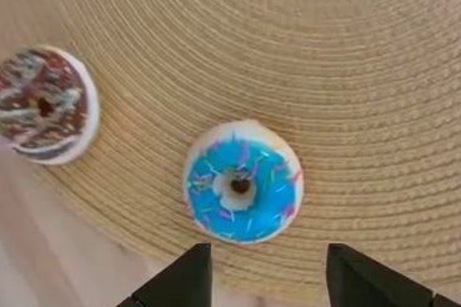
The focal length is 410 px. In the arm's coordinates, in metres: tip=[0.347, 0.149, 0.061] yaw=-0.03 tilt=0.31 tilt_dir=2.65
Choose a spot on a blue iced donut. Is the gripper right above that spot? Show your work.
Blue iced donut: pixel (242, 174)
Going straight down, the gripper lands at: (308, 208)
Offset right in the image ≈ -0.024 m
Offset up in the image ≈ 0.015 m
Image right, in the arm's axes = (cos(yaw), sin(yaw)) = (cos(-0.03), sin(-0.03)) = (1.000, -0.030)
Image up, in the arm's axes = (-sin(yaw), cos(yaw)) = (0.030, 1.000)
Move = offset right * image right + offset up * image up = -0.024 * (1.000, -0.030) + 0.015 * (0.030, 1.000) = (-0.024, 0.016) m
New position = tip + move = (0.347, 0.149) + (-0.024, 0.016) = (0.323, 0.165) m
Length of the move = sqrt((-0.024)^2 + 0.016^2) = 0.029 m
Lined up (within 0.02 m)? 0.029 >= 0.02, so no
